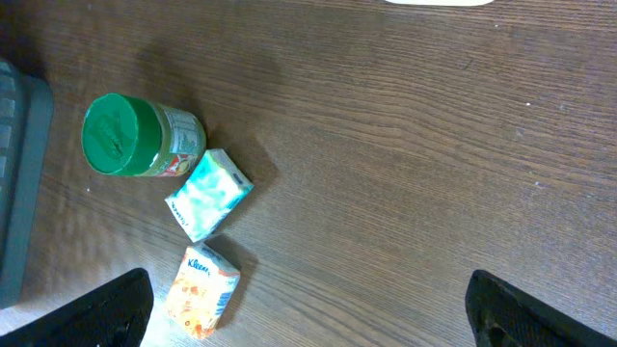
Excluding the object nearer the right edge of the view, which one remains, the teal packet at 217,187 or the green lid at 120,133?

the green lid

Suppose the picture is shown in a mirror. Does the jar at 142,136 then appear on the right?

yes

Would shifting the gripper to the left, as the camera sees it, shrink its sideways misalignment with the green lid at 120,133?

yes

